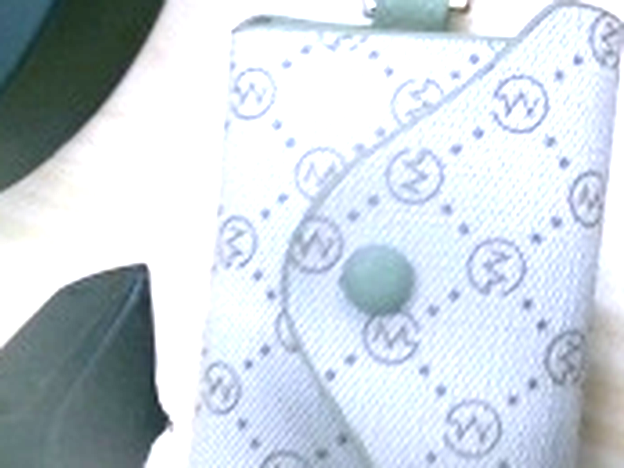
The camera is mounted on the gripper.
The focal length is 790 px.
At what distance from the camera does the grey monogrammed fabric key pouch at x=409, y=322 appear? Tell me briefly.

Close to 115 mm.

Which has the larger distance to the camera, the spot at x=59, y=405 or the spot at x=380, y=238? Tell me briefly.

Probably the spot at x=380, y=238.

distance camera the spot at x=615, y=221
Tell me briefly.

Maybe 135 mm.

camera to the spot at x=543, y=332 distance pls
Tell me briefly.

Close to 114 mm.

